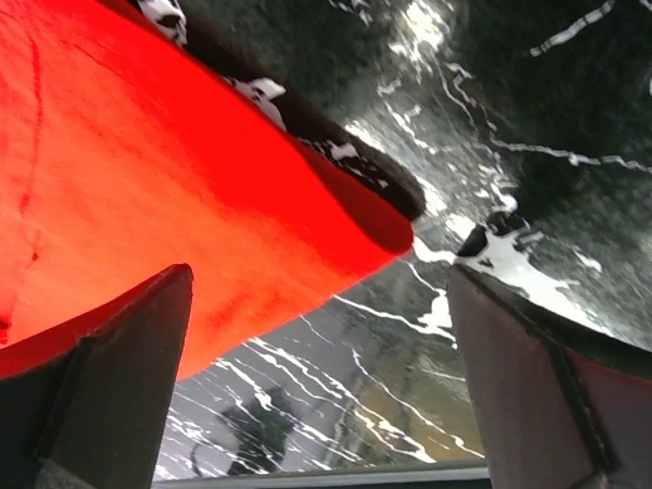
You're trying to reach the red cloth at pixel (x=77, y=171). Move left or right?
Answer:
Left.
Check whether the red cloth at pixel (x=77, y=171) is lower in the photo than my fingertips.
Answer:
No.
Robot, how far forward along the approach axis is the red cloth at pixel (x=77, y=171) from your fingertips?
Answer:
Approx. 2.1 in.
